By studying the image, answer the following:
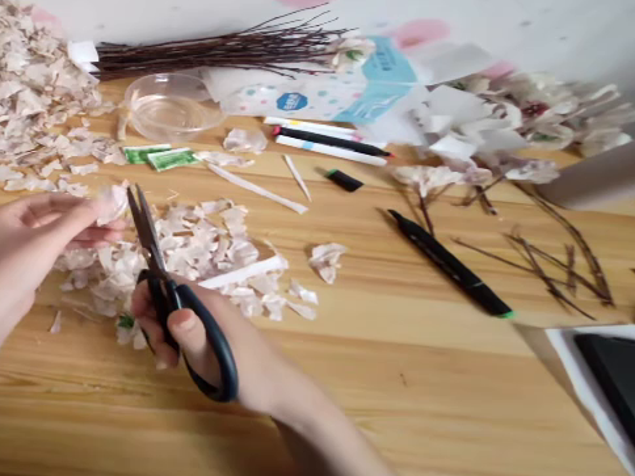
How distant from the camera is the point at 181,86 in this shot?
0.485 m

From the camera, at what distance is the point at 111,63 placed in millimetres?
458

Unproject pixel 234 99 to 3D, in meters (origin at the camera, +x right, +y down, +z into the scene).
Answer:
(-0.077, -0.217, 0.502)

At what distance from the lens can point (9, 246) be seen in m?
0.199

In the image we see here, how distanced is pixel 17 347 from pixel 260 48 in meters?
0.474

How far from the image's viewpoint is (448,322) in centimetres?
50.6

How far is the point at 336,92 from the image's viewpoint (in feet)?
1.667

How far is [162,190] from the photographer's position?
0.421 metres

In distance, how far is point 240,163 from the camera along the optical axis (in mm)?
486

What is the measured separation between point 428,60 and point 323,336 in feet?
1.365

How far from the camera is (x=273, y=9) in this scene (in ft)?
1.551

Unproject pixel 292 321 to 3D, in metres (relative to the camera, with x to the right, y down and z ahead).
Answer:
(-0.023, 0.095, 0.426)

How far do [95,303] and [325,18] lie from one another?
0.469 m

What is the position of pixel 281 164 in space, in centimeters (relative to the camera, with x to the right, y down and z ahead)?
(-3.0, -10.6, 51.3)

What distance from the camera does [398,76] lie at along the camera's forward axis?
526 millimetres

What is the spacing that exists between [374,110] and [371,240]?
0.687 feet
